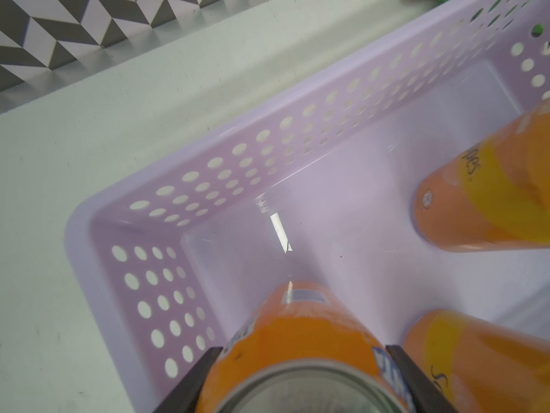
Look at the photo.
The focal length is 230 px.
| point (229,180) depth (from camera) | 0.152 meters |
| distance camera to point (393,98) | 0.176 meters |
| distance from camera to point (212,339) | 0.156 meters |
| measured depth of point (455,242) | 0.152 meters |
